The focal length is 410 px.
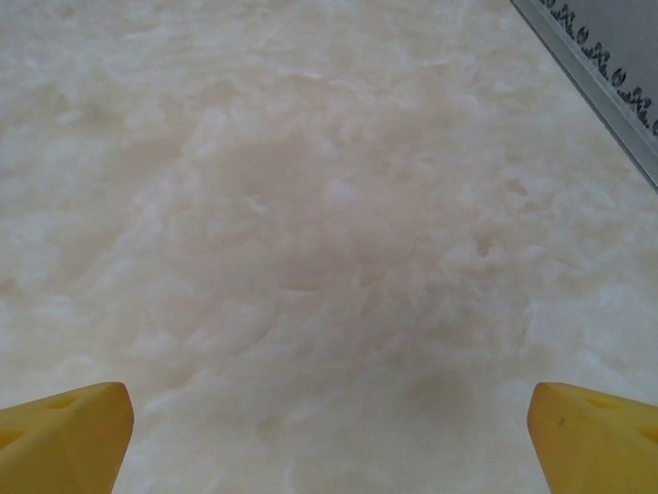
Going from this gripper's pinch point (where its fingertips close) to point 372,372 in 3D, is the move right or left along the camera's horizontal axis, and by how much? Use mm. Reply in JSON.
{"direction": "right", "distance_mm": 21}

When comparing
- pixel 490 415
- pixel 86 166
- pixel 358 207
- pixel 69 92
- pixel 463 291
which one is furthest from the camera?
pixel 69 92

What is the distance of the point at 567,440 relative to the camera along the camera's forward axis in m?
0.081

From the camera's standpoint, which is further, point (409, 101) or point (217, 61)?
point (217, 61)

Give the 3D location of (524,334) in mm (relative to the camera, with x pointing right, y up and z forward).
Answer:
(99, -42, 203)

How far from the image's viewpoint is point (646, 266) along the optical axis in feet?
0.722

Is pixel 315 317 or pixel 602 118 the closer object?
pixel 315 317

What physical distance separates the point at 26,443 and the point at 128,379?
0.144 meters

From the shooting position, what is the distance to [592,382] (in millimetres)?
192

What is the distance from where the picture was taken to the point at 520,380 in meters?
0.193

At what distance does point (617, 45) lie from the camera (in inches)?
12.50

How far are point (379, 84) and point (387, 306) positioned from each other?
0.558 ft

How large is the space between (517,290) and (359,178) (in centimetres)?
11.2

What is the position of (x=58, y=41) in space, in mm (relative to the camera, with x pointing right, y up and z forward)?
(-221, 171, 326)

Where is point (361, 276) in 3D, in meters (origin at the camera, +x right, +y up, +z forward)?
(0.018, -0.014, 0.221)

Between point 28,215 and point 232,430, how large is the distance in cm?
18.5

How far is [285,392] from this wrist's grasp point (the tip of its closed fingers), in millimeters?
107

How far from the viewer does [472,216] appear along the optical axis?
23.8 cm

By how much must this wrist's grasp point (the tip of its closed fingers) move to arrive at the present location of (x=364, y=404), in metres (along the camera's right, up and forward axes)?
(0.016, -0.037, 0.096)

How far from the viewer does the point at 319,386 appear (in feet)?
0.636

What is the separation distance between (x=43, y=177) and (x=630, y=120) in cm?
39.8

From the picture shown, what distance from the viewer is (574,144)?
0.262 metres

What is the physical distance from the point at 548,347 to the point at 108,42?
1.251 feet

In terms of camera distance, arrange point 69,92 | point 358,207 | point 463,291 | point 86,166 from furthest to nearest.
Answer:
1. point 69,92
2. point 86,166
3. point 358,207
4. point 463,291

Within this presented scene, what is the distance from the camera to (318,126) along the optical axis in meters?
0.275

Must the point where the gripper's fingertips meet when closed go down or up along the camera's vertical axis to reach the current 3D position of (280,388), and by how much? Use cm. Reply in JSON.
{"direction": "down", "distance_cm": 3.0}
